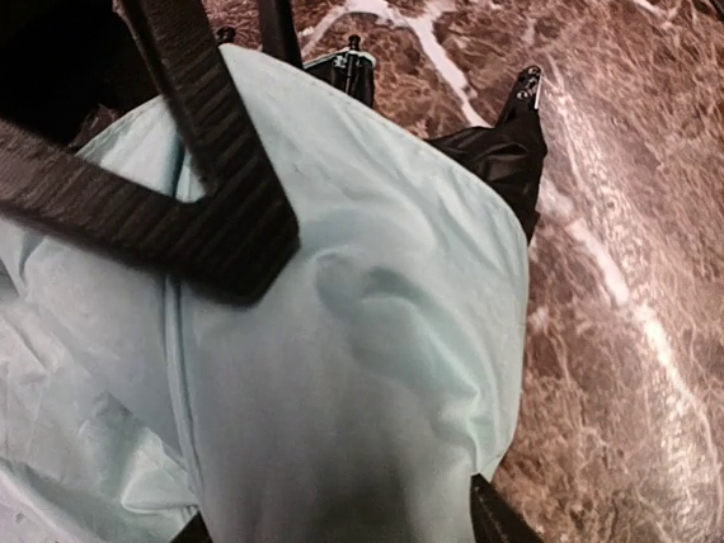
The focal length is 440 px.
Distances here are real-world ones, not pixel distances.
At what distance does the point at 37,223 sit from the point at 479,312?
72mm

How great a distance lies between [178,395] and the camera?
64 mm

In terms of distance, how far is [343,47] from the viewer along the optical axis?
128 millimetres

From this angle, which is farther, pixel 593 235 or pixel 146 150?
pixel 593 235

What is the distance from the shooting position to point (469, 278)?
3.04 inches

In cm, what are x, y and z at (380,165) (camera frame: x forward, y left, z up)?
(7.6, -0.3, 1.9)

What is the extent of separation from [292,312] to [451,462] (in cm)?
3.7

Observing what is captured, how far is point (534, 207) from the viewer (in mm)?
99

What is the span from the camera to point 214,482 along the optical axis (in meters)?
0.062

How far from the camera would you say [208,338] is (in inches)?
2.55

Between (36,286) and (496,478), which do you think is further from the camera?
(496,478)

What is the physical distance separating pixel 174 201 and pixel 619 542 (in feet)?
0.411

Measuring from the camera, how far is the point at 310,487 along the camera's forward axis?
0.206ft

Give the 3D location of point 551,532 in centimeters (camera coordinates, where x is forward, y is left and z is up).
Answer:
(9.1, -4.9, -6.6)

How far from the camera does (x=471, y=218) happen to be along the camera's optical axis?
3.15 inches

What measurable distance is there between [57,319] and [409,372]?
6.4cm

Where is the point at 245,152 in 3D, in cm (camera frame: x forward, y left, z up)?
(6.0, 1.7, 1.7)

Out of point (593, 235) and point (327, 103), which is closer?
point (327, 103)

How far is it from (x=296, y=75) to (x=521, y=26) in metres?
0.080

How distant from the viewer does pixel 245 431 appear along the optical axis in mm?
63
